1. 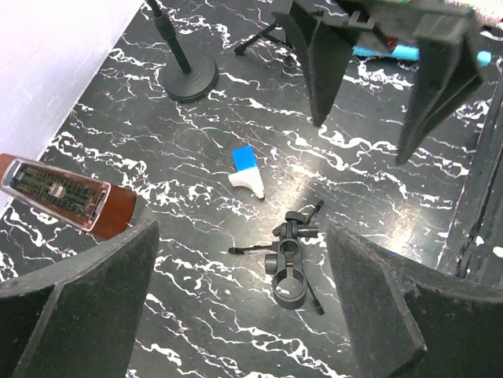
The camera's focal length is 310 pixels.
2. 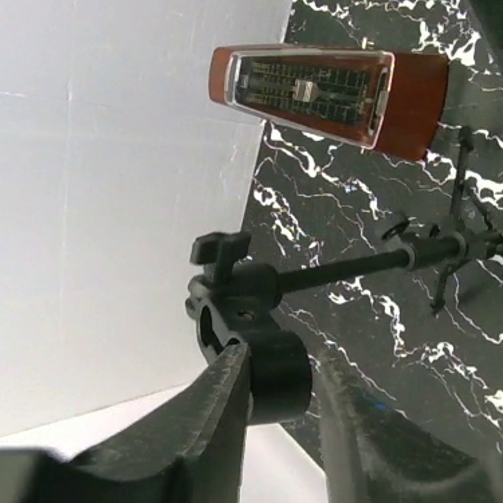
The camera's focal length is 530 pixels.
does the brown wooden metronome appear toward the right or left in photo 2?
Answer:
right
